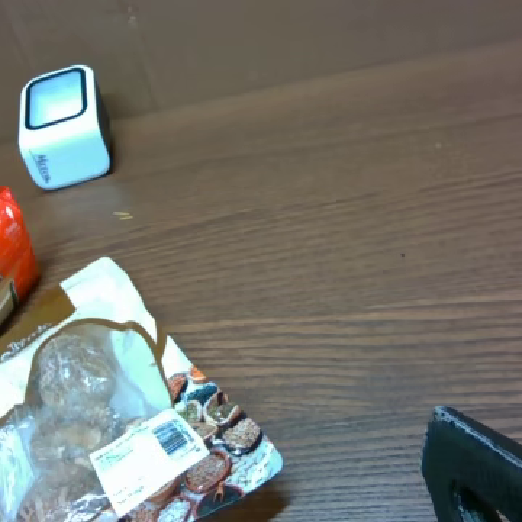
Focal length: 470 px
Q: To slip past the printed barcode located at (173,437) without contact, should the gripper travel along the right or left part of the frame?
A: Right.
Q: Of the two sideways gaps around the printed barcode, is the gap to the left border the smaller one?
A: Yes.
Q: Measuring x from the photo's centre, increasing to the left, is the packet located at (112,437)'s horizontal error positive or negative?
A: Positive.
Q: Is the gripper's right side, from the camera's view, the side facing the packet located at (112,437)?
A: No.
